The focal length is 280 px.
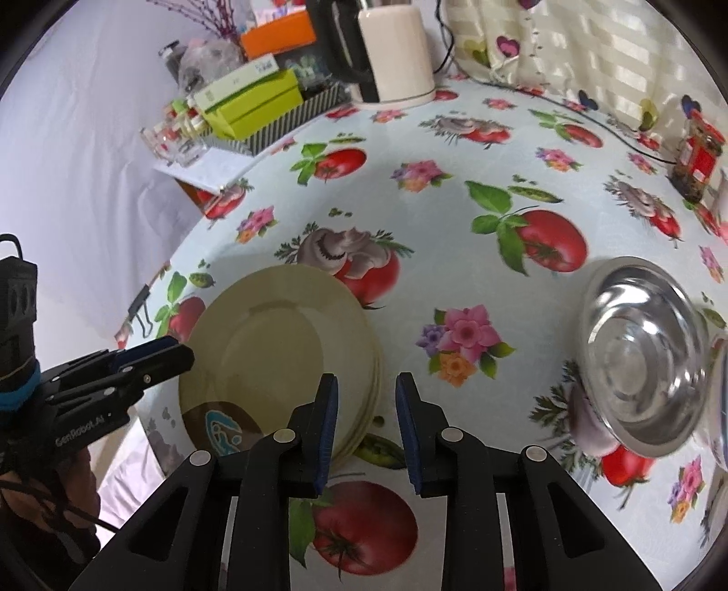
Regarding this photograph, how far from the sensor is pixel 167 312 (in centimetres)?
26.6

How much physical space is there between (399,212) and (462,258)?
7.3cm

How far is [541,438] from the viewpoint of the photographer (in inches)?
5.05

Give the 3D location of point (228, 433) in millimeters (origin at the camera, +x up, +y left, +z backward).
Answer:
(-80, 87, -153)

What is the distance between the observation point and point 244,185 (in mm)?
337

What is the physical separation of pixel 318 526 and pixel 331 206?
0.27 m

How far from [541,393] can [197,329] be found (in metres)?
0.24

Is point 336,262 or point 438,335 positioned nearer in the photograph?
point 438,335

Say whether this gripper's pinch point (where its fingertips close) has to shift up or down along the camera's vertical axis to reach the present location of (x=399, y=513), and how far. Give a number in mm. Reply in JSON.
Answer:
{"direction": "down", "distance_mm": 82}

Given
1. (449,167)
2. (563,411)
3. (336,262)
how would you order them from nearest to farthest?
(563,411), (336,262), (449,167)

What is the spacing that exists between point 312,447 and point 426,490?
0.116 feet

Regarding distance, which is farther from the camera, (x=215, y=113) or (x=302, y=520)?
(x=215, y=113)

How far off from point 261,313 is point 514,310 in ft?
0.58

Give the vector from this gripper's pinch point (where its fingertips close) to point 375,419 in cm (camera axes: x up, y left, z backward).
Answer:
(-3.1, -0.6, -3.3)

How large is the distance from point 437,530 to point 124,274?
1.23 metres

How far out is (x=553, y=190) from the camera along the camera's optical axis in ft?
0.68

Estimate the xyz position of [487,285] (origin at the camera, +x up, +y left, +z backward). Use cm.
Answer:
(1.7, -8.8, -18.3)

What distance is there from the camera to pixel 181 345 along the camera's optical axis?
15.1cm

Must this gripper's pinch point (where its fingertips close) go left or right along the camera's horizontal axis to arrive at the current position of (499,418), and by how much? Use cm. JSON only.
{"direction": "right", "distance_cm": 7.9}

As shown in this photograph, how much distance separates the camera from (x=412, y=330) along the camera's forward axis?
0.18m

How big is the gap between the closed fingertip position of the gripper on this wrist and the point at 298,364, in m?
0.06

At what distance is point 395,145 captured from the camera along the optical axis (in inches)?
11.56

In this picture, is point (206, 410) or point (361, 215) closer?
point (206, 410)

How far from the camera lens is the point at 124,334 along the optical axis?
0.917 ft

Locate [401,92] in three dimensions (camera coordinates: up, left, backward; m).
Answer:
(0.326, -0.057, -0.324)

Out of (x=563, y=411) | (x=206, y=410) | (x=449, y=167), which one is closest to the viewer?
(x=563, y=411)

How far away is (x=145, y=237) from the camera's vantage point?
0.82 m
